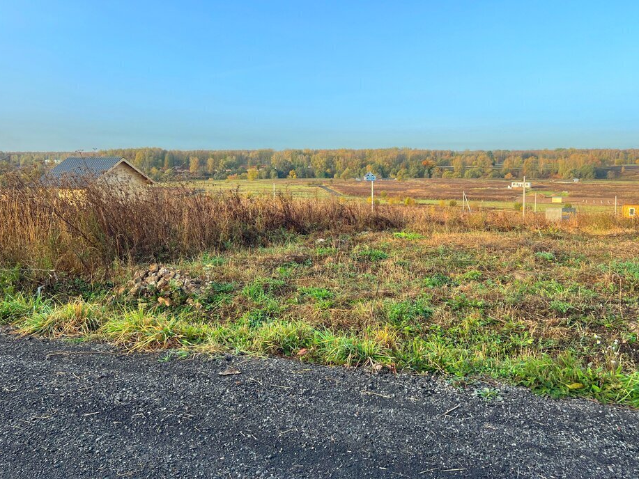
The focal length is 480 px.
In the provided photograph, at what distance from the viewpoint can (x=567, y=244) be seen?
35.0ft

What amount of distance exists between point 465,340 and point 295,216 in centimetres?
919

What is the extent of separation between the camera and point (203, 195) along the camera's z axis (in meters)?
11.4

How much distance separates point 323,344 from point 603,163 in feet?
248

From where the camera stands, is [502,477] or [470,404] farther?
[470,404]

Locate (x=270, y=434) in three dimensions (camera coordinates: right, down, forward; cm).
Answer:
(-24, 95, 237)

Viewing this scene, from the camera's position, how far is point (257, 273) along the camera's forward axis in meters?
7.07

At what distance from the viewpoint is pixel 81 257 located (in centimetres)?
662

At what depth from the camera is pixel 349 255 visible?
8.81 m

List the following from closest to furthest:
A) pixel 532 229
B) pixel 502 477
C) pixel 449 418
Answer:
pixel 502 477 < pixel 449 418 < pixel 532 229

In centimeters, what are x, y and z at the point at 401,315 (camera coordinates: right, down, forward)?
(82, 77, 486)

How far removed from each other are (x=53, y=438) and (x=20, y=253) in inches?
192

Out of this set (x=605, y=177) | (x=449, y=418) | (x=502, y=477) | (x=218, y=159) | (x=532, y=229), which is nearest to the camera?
(x=502, y=477)

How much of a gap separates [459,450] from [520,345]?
2134mm

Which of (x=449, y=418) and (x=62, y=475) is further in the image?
(x=449, y=418)

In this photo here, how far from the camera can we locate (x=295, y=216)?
42.7 feet

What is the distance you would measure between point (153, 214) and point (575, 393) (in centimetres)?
784

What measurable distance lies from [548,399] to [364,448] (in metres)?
1.18

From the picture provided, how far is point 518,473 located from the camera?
201 centimetres

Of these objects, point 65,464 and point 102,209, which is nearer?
point 65,464

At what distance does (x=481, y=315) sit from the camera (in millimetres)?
4914

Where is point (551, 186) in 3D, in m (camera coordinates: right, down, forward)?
(29.21, -6.71, 60.58)

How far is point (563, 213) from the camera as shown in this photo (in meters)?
21.0
